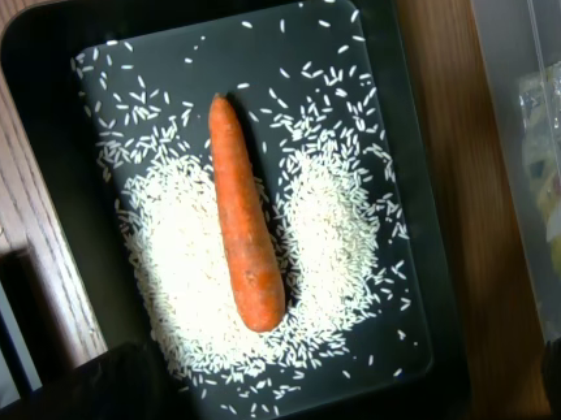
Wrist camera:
Estimate the carrot's real width, not how big it looks in the image. Reply in plain English.
A grasp on the carrot requires a jaw opening of about 2.4 centimetres.
Measure the straight-line distance from the black tray at <69, 25> to the carrot at <247, 246>. Reply in plain English.
The straight-line distance between the black tray at <69, 25> and the carrot at <247, 246> is 14.5 centimetres.
So how long's the carrot? Reply in plain English.
The maximum extent of the carrot is roughly 13.3 centimetres.
Guess how far the carrot is from the lens. Reply in plain English.
From where the picture was taken, the carrot is about 23.9 centimetres away.
